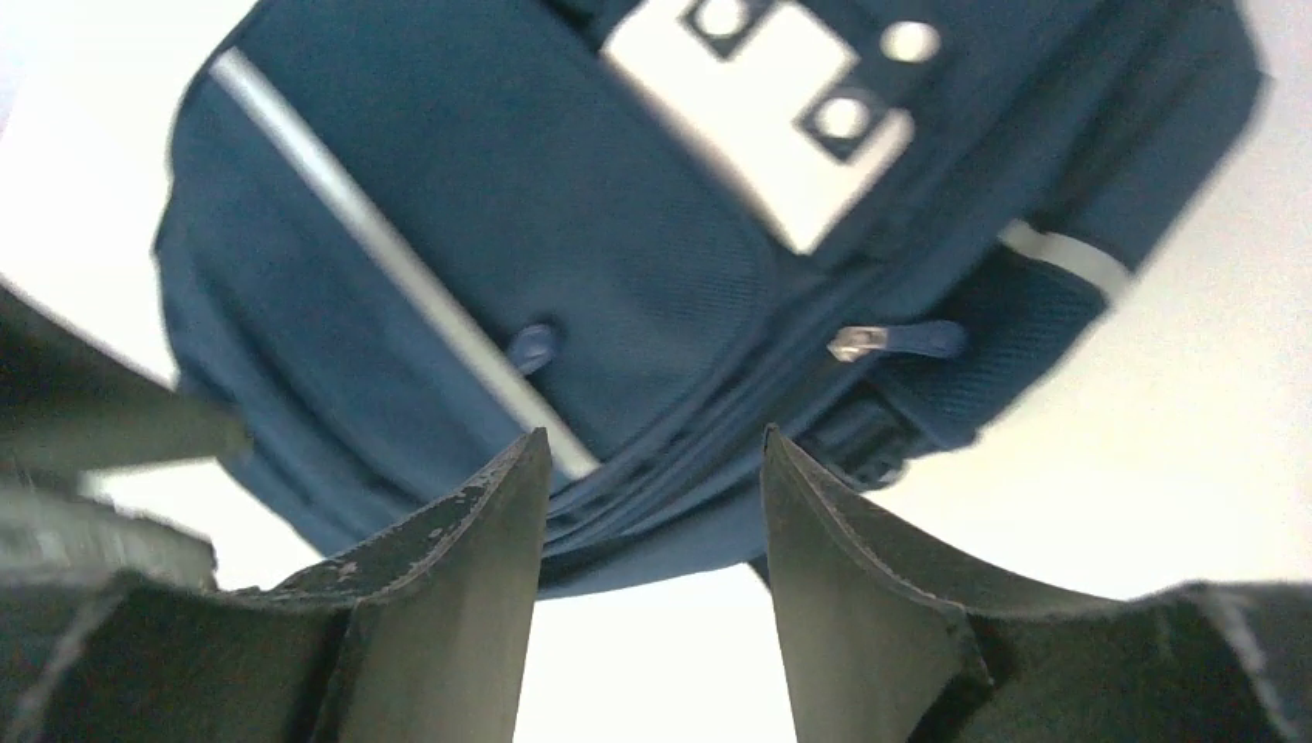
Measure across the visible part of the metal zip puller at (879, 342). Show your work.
Real size ≈ 4.9 cm
Edge pixels: (828, 345), (965, 338)
Apparent size = √((965 - 828)² + (345 - 338)²) = 137 px
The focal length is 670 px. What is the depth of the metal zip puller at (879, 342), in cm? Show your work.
Depth = focal length × real size / apparent size = 670 × 4.9 / 137 = 24.0 cm
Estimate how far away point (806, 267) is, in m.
0.23
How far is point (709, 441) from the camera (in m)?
0.24
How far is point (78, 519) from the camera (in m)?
0.14
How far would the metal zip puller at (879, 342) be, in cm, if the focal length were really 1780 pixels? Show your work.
Depth = focal length × real size / apparent size = 1780 × 4.9 / 137 = 63.7 cm
